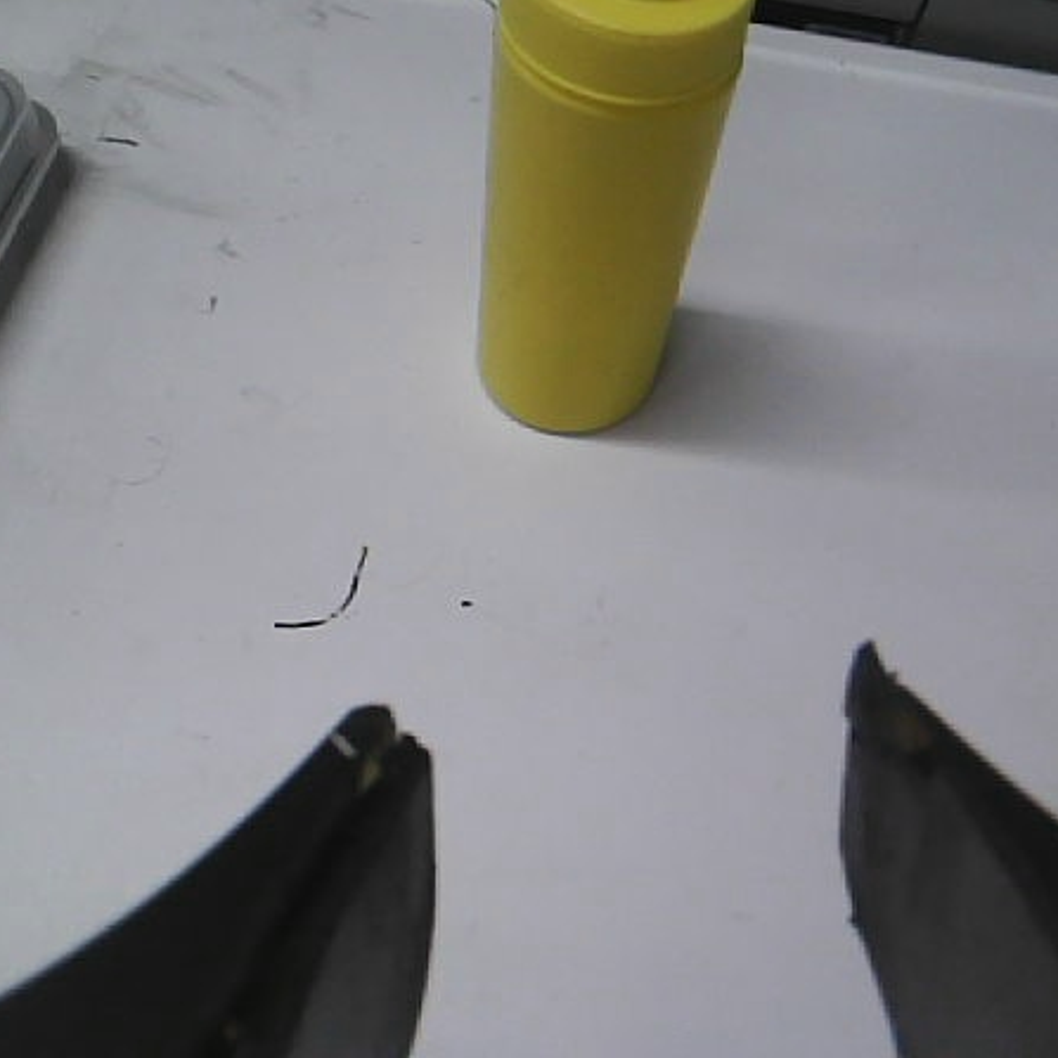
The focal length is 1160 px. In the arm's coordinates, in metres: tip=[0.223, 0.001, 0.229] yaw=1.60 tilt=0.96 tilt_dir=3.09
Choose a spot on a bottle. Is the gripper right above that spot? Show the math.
Bottle: at (623, 15)
Spot straight below the gripper: below the picture
Offset right in the picture ≈ 0.006 m
Offset up in the picture ≈ 0.190 m
Picture right, in the arm's axes = (cos(yaw), sin(yaw)) = (cos(1.60), sin(1.60)) = (-0.029, 1.000)
Picture up, in the arm's axes = (-sin(yaw), cos(yaw)) = (-1.000, -0.029)
Move = offset right × picture right + offset up × picture up = 0.006 × (-0.029, 1.000) + 0.190 × (-1.000, -0.029) = (-0.190, 0.000) m
New position = tip + move = (0.223, 0.001) + (-0.190, 0.000) = (0.033, 0.001) m
Length of the move = √((-0.190)² + 0.000²) = 0.190 m
Lined up (within 0.02 m)? 0.190 ≥ 0.02, so no
